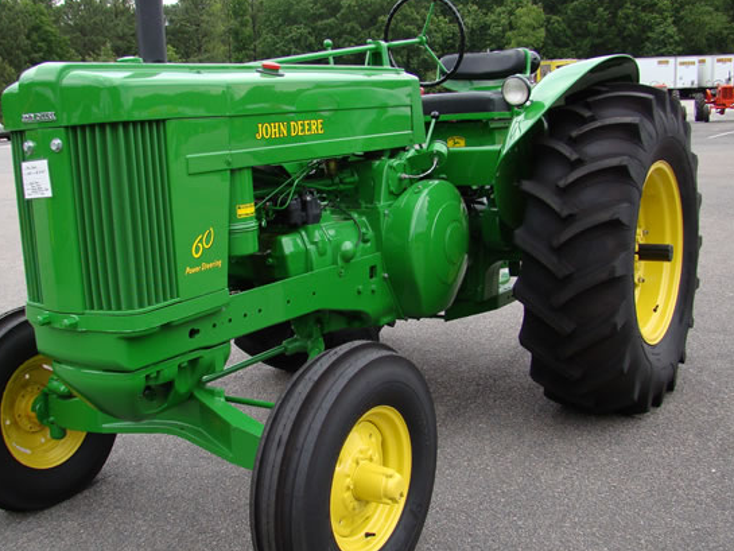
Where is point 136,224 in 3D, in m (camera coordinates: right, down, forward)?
(-0.62, -0.14, 2.03)

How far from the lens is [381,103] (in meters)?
2.93

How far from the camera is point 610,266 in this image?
9.73 ft

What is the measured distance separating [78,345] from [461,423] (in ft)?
5.89

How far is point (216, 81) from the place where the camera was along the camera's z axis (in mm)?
2215

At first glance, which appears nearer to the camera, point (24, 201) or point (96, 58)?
point (24, 201)

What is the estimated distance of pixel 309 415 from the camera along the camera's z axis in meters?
2.04

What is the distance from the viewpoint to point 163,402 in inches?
94.2

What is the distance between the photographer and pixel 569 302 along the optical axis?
3.02 m

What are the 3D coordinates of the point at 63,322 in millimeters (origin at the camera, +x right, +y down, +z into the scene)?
(-851, 133, 2106)

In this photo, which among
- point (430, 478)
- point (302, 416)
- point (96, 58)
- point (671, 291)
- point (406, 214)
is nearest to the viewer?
point (302, 416)

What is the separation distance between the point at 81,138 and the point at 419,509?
4.82 feet

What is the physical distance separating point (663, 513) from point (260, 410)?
1815 millimetres

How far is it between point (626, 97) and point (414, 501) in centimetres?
199

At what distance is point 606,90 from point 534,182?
686 millimetres

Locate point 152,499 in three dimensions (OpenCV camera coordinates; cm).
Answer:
(-79, 82, 278)

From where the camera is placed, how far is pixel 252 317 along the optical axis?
2.48m

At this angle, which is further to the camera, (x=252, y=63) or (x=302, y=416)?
(x=252, y=63)

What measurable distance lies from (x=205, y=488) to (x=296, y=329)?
685mm

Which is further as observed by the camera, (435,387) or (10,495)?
(435,387)

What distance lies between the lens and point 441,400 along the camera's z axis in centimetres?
364

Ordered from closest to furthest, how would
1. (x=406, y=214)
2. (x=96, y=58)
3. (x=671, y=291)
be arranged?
(x=406, y=214) → (x=671, y=291) → (x=96, y=58)

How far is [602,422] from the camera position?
3.32 metres
